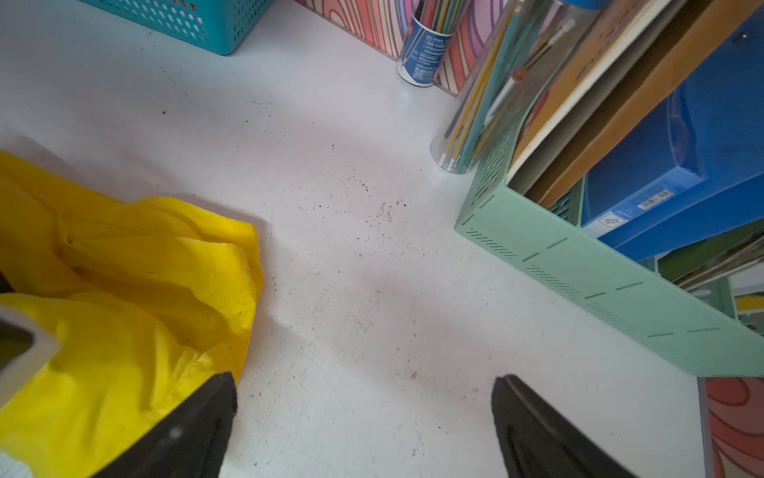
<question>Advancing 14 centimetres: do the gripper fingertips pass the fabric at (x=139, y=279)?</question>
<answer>yes</answer>
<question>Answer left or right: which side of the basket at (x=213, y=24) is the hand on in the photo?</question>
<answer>right</answer>
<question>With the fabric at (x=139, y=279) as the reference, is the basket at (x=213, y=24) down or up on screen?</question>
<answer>up</answer>
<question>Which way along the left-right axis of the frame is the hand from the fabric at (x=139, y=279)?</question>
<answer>right</answer>
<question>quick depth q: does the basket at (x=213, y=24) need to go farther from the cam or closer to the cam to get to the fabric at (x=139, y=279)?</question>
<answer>closer</answer>
